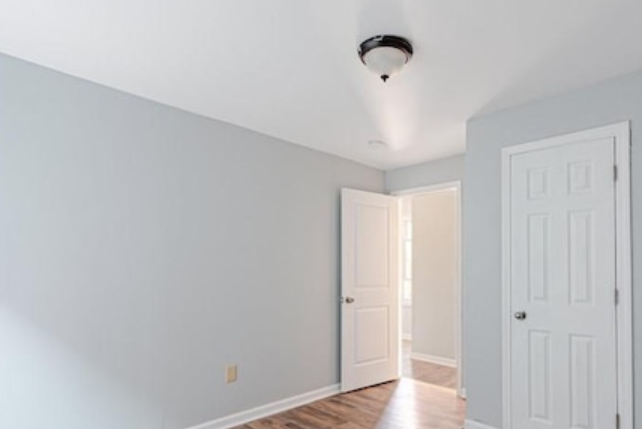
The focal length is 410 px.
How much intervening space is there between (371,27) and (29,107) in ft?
6.71

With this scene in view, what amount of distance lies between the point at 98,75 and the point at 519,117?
9.28ft

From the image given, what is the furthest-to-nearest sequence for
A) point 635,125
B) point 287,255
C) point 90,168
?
point 287,255
point 90,168
point 635,125

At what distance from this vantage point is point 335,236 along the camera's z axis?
4.21 metres

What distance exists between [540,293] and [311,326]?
2110 mm

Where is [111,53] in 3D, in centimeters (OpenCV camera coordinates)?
(-114, -88, 252)

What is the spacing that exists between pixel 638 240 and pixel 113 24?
3.11 m

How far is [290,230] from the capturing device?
3.85m

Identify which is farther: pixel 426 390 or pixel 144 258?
pixel 426 390

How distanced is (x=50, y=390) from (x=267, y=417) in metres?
1.59

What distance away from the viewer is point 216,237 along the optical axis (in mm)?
3348

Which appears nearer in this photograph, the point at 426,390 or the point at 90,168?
the point at 90,168

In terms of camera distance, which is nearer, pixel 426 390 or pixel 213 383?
pixel 213 383

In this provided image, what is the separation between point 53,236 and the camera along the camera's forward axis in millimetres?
2643

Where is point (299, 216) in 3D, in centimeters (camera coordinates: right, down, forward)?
(-18, 4, 393)

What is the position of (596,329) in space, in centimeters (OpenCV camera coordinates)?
(176, 73, 235)

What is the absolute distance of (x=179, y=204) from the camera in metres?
3.18

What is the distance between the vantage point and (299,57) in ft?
7.99

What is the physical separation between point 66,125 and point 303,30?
164cm

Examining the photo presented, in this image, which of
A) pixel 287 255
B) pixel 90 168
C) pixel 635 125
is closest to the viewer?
pixel 635 125

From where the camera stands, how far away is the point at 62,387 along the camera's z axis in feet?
8.37

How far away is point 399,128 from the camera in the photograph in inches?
135

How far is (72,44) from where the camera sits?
245 cm
